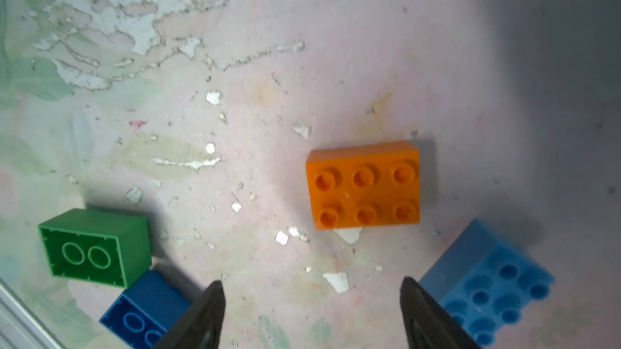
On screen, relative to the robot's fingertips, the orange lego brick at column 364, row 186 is higher.
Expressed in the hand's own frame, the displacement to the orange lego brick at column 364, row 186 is 0.024 metres to the right, 0.032 metres up and 0.022 metres forward.
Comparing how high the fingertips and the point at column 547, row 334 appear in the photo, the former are higher.
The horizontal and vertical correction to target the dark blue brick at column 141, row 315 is 0.101 metres to the left and 0.057 metres down.
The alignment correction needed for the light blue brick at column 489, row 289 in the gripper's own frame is 0.083 metres to the right and 0.010 metres down.
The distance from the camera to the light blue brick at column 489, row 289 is 0.106 metres.
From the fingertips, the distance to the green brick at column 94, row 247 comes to 0.122 metres.
